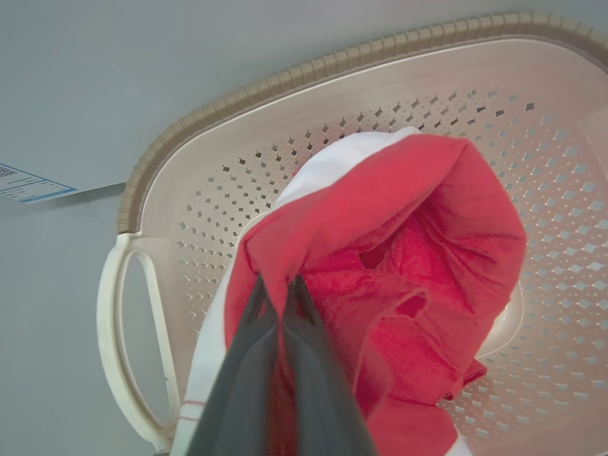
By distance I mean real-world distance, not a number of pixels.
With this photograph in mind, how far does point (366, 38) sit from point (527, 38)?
81 millimetres

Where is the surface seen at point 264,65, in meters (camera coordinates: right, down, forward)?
(-0.024, -0.096, 0.184)

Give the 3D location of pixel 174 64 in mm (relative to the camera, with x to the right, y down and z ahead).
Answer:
(-69, -87, 161)

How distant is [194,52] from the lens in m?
0.16

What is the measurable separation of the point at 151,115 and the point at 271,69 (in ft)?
0.26

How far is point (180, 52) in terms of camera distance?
15.5 cm

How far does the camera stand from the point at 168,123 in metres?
0.20

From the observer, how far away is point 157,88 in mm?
169

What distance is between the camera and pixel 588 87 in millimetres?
164

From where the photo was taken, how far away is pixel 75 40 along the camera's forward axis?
12.6 centimetres

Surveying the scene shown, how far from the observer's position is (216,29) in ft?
0.50

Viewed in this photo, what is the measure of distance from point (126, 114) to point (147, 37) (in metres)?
0.05

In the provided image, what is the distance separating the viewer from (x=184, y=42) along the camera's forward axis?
152 mm

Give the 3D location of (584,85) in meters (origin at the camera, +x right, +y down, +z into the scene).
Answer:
(0.142, -0.073, 0.165)

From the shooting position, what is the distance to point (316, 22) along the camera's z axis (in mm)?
167
